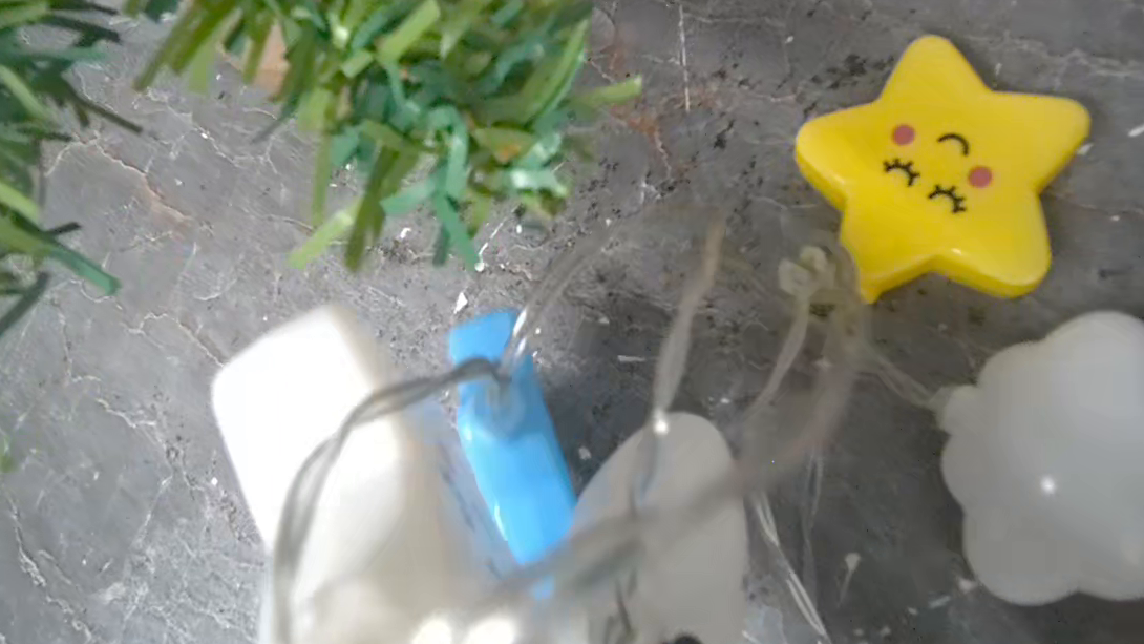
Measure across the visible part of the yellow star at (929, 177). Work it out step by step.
True size ≈ 5.1 cm
Opposite edges: (899, 284), (964, 58)
Size in the image = sqrt((964 - 899)^2 + (284 - 58)^2) = 235 px
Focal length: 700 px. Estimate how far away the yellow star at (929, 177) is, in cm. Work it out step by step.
Distance from the camera = focal length * true size / size in the image = 700 * 5.1 / 235 = 15.2 cm
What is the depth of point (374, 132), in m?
0.09
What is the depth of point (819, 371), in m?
0.17
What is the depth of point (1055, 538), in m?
0.13
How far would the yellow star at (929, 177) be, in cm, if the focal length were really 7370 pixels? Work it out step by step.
Distance from the camera = focal length * true size / size in the image = 7370 * 5.1 / 235 = 159.9 cm
